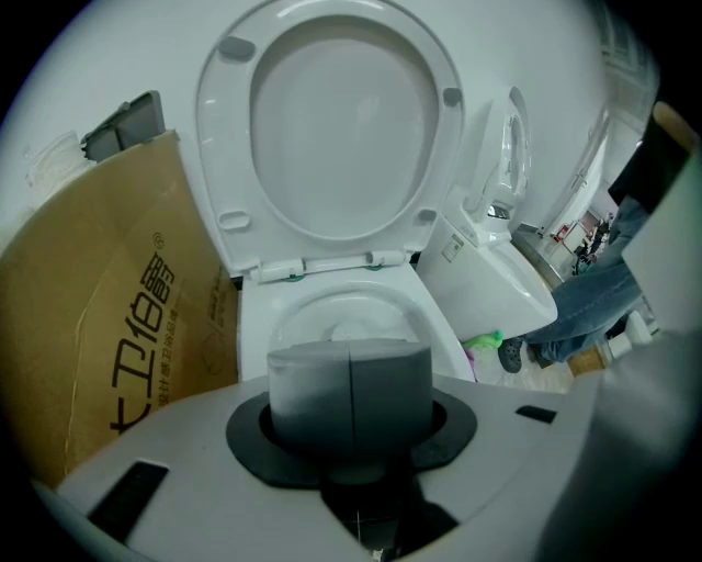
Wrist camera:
**Question:** Which is nearer to us in this shot, the spot at pixel 363,396 or the spot at pixel 412,231?
[1] the spot at pixel 412,231 [2] the spot at pixel 363,396
**Answer:** [2] the spot at pixel 363,396

**Question:** For this image, determine the depth of the spot at pixel 342,427.
[1] 6.1 cm [2] 11.5 cm
**Answer:** [1] 6.1 cm

**Question:** What is the depth value of the spot at pixel 422,234?
[1] 30.0 cm [2] 45.1 cm [3] 102.1 cm [4] 67.9 cm
**Answer:** [1] 30.0 cm

**Question:** depth check: the spot at pixel 364,284 beyond the spot at pixel 239,313?
[1] No [2] Yes
**Answer:** [1] No

**Question:** If you measured straight from the spot at pixel 422,234 to the spot at pixel 280,276 with a ruler, what would you get?
[1] 14.1 cm [2] 27.3 cm [3] 7.3 cm [4] 3.7 cm
**Answer:** [2] 27.3 cm

